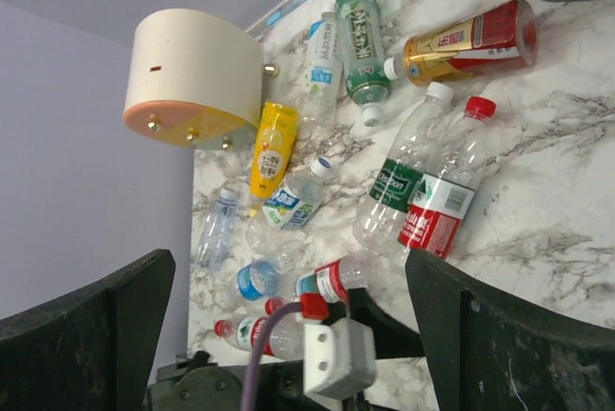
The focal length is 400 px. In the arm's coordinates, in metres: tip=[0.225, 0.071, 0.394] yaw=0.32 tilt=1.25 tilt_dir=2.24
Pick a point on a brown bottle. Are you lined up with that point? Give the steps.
Brown bottle: pixel (474, 41)
Going straight down, the gripper lands at: (565, 277)
Offset right in the picture ≈ -0.037 m
Offset up in the picture ≈ 0.259 m
Picture right, in the arm's axes = (cos(yaw), sin(yaw)) = (cos(0.32), sin(0.32)) = (0.949, 0.315)
Picture up, in the arm's axes = (-sin(yaw), cos(yaw)) = (-0.315, 0.949)
Move = offset right × picture right + offset up × picture up = -0.037 × (0.949, 0.315) + 0.259 × (-0.315, 0.949) = (-0.117, 0.234) m
New position = tip + move = (0.225, 0.071) + (-0.117, 0.234) = (0.108, 0.305) m
Length of the move = √((-0.117)² + 0.234²) = 0.262 m
Lined up (within 0.02 m)? 0.262 ≥ 0.02, so no
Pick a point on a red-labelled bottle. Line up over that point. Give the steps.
Red-labelled bottle: pixel (441, 212)
Going straight down, the gripper lands at: (565, 277)
Offset right in the picture ≈ -0.101 m
Offset up in the picture ≈ 0.076 m
Picture right, in the arm's axes = (cos(yaw), sin(yaw)) = (cos(0.32), sin(0.32)) = (0.949, 0.315)
Picture up, in the arm's axes = (-sin(yaw), cos(yaw)) = (-0.315, 0.949)
Move = offset right × picture right + offset up × picture up = -0.101 × (0.949, 0.315) + 0.076 × (-0.315, 0.949) = (-0.120, 0.040) m
New position = tip + move = (0.225, 0.071) + (-0.120, 0.040) = (0.105, 0.111) m
Length of the move = √((-0.120)² + 0.040²) = 0.126 m
Already lined up (within 0.02 m)? 0.126 ≥ 0.02, so no
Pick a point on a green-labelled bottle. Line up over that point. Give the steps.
Green-labelled bottle: pixel (400, 179)
Going straight down, the gripper lands at: (565, 277)
Offset right in the picture ≈ -0.150 m
Offset up in the picture ≈ 0.126 m
Picture right, in the arm's axes = (cos(yaw), sin(yaw)) = (cos(0.32), sin(0.32)) = (0.949, 0.315)
Picture up, in the arm's axes = (-sin(yaw), cos(yaw)) = (-0.315, 0.949)
Move = offset right × picture right + offset up × picture up = -0.150 × (0.949, 0.315) + 0.126 × (-0.315, 0.949) = (-0.182, 0.072) m
New position = tip + move = (0.225, 0.071) + (-0.182, 0.072) = (0.043, 0.143) m
Length of the move = √((-0.182)² + 0.072²) = 0.196 m
Already lined up (within 0.02 m)? 0.196 ≥ 0.02, so no
